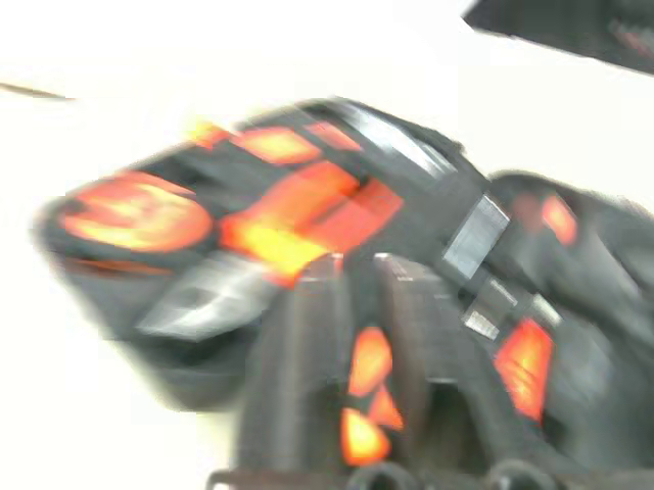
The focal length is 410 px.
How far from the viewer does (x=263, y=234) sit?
177 mm

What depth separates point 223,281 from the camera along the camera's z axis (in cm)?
15.6

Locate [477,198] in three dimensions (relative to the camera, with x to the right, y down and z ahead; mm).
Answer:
(86, -28, 228)

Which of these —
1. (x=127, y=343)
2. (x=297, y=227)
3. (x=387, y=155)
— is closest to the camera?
(x=127, y=343)

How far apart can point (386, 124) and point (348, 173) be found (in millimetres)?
68

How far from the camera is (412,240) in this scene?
193 mm

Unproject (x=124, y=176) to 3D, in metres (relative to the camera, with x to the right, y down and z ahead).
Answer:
(-0.093, -0.033, 0.185)

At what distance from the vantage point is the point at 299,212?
190 millimetres

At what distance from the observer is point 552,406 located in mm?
149

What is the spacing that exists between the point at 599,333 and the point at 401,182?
0.389 feet

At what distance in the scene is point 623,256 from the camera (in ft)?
0.672

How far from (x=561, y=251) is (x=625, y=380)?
0.208 ft

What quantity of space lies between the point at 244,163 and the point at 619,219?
0.209 metres

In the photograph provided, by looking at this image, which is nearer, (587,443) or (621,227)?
(587,443)

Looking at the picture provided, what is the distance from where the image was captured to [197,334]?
135 millimetres

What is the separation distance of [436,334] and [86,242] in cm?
14.2

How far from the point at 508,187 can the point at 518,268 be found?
0.216ft

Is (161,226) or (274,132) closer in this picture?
(161,226)

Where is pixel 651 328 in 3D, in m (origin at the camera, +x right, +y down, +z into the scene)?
(0.143, 0.035, 0.175)

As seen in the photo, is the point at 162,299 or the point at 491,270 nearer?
the point at 162,299

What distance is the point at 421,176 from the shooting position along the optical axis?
23.2 cm

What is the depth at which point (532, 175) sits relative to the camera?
0.814ft

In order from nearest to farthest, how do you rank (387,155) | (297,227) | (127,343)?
(127,343) → (297,227) → (387,155)
